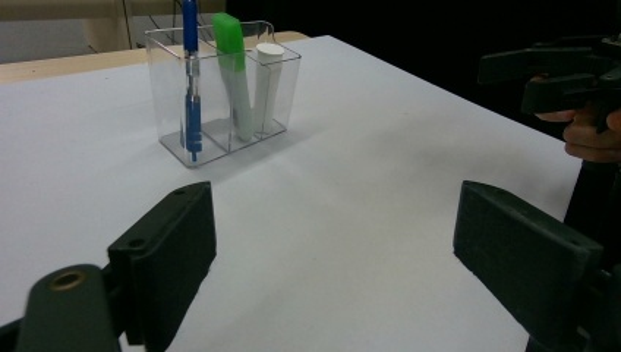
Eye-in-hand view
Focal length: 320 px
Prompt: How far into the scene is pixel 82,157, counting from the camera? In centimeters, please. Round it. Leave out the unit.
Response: 27

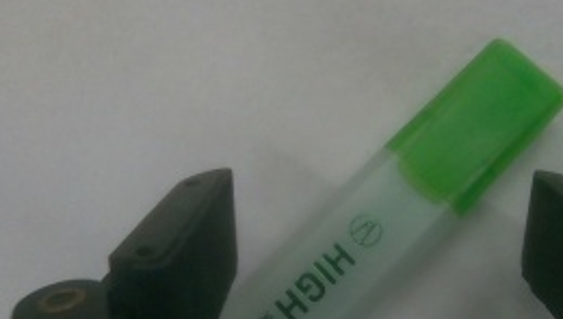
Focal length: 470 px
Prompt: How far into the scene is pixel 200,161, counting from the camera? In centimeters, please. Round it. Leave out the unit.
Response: 13

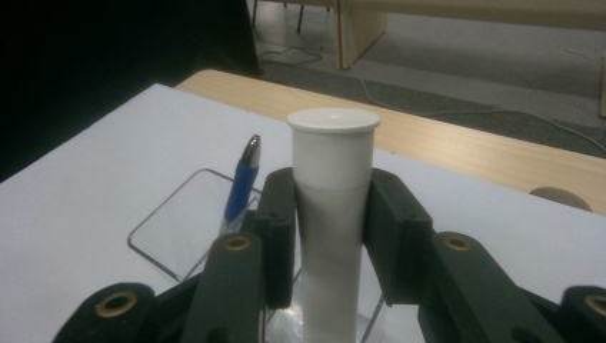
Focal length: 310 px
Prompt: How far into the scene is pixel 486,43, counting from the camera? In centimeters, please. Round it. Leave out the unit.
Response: 179

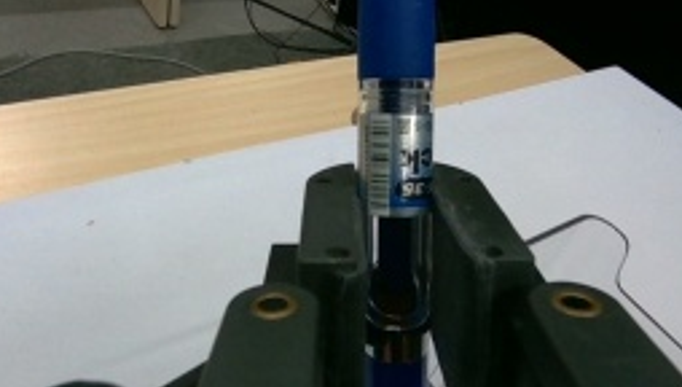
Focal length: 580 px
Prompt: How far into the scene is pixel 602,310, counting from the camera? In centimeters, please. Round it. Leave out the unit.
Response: 7

